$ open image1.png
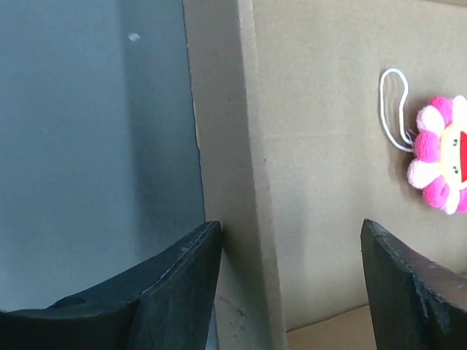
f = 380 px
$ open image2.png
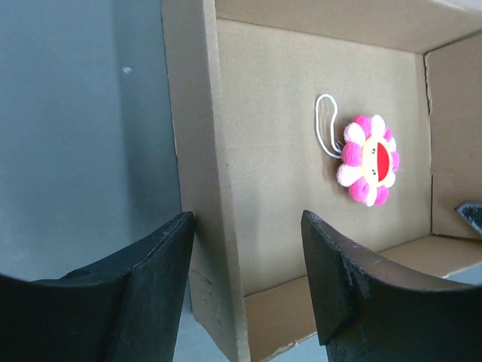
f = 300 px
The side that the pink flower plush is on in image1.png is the right.
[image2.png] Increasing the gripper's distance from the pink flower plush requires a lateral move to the left.
